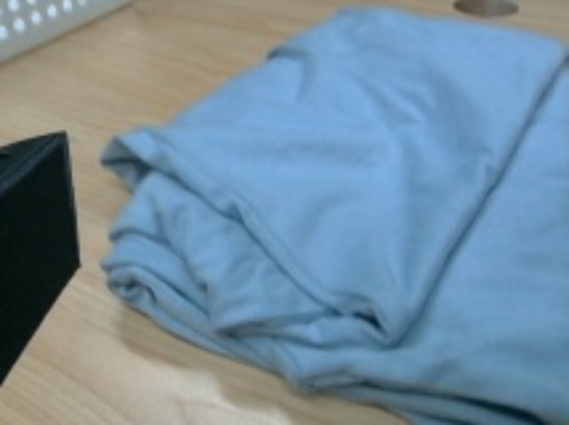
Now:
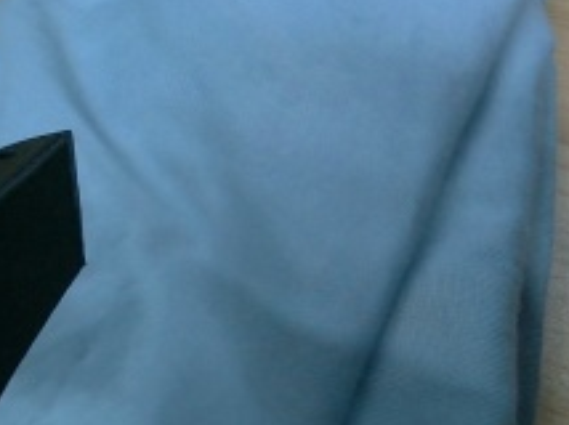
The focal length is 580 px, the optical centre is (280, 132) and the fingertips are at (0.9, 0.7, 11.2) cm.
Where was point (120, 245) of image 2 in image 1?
[376, 125]
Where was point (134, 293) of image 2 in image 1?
[383, 143]
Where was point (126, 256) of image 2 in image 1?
[378, 129]
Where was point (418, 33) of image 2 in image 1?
[509, 71]
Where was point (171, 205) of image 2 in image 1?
[405, 110]
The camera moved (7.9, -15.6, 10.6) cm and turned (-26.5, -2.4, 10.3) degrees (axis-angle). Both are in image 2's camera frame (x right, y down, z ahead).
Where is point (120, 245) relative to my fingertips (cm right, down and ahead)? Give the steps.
Match in image 1: (376, 125)
Lens distortion: small
Without the rotation = (376, 125) rotated by (26.5, 2.4, -10.3) degrees = (386, -189)
Shift in y = -189 − 245 = -434 px
Pixels from centre = -189 − 132 = -321 px
Depth = (focal length × move down − pixels from centre × move ahead) ÷ shift = (580 × (-15.6) − (-321) × 10.6) ÷ (-434) = (-9048 − (-3402.6)) ÷ (-434) = -5645.4 ÷ (-434) = 13.0 cm
Right of the camera = (x − centre x) × depth ÷ focal length = (120 − 280) × 13.0 ÷ 580 = -3.6 cm
Down from the camera = (y − centre y) × depth ÷ focal length = (245 − 132) × 13.0 ÷ 580 = 2.5 cm
Offset = (right, down, depth) − fingertips = (-3.6, 2.5, 13.0) − (0.9, 0.7, 11.2) = (-4.5, 1.8, 1.8) cm
Would closing now pinch that exact spot? no
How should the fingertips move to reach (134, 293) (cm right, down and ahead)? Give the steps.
Match in image 1: (383, 143)
Lens distortion: small
Without the rotation = (383, 143) rotated by (26.5, 2.4, -10.3) degrees = (396, -168)
Shift in y = -168 − 293 = -461 px
Pixels from centre = -168 − 132 = -300 px
Depth = (focal length × move down − pixels from centre × move ahead) ÷ shift = (580 × (-15.6) − (-300) × 10.6) ÷ (-461) = (-9048 − (-3180)) ÷ (-461) = -5868 ÷ (-461) = 12.7 cm
Right of the camera = (x − centre x) × depth ÷ focal length = (134 − 280) × 12.7 ÷ 580 = -3.2 cm
Down from the camera = (y − centre y) × depth ÷ focal length = (293 − 132) × 12.7 ÷ 580 = 3.5 cm
Offset = (right, down, depth) − fingertips = (-3.2, 3.5, 12.7) − (0.9, 0.7, 11.2) = (-4.1, 2.8, 1.5) cm
Would closing now pinch that exact spot? no
